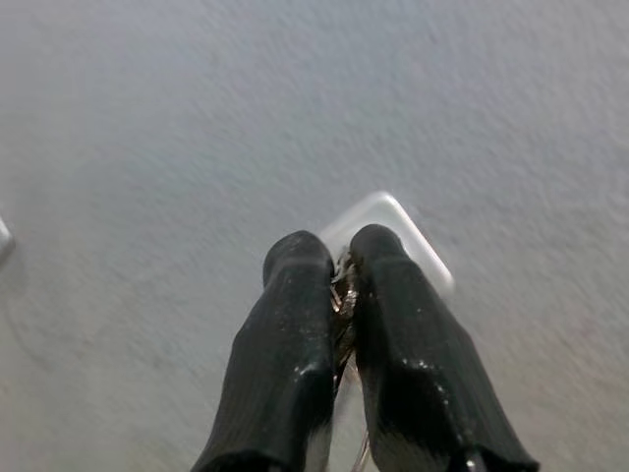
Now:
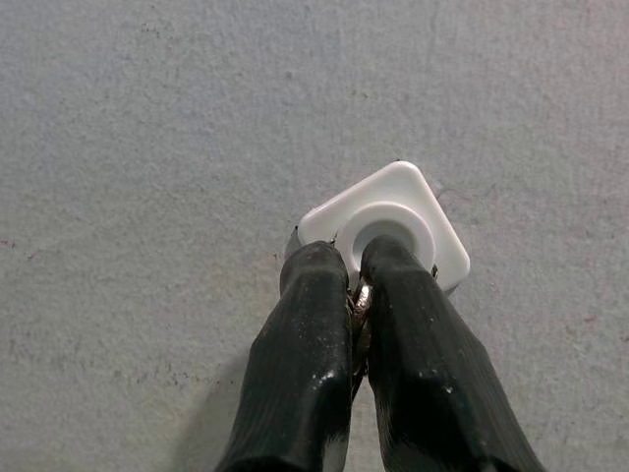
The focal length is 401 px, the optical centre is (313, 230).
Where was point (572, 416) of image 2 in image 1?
[580, 430]
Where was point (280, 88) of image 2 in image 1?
[282, 145]
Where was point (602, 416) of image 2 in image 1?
[615, 433]
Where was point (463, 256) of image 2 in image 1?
[446, 275]
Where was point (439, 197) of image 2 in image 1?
[418, 222]
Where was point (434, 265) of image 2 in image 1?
hidden
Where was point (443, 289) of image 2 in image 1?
hidden
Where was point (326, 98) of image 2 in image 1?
[317, 148]
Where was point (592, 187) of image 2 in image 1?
[566, 200]
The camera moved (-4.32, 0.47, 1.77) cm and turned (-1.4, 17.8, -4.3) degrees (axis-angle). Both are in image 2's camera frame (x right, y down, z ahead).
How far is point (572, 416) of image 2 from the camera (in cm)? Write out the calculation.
Same point in image 1: (580, 430)
Lens distortion: small
Without the rotation = (580, 430) rotated by (1.4, -17.8, 4.3) degrees = (413, 405)
Disparity in x = 413 - 572 = -159 px
Pixels from centre = 413 - 313 = 100 px
Depth = (focal length * move right - pixels from centre * move ahead) / disparity = (401 * (-4.32) - 100 * 1.77) / (-159) = (-1732.32 - 177) / (-159) = -1909.32 / (-159) = 12.0 cm
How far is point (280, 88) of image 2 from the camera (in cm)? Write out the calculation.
Same point in image 1: (282, 145)
Lens distortion: small
Without the rotation = (282, 145) rotated by (1.4, -17.8, 4.3) degrees = (156, 121)
Disparity in x = 156 - 280 = -124 px
Pixels from centre = 156 - 313 = -157 px
Depth = (focal length * move right - pixels from centre * move ahead) / disparity = (401 * (-4.32) - (-157) * 1.77) / (-124) = (-1732.32 - (-277.89)) / (-124) = -1454.43 / (-124) = 11.7 cm
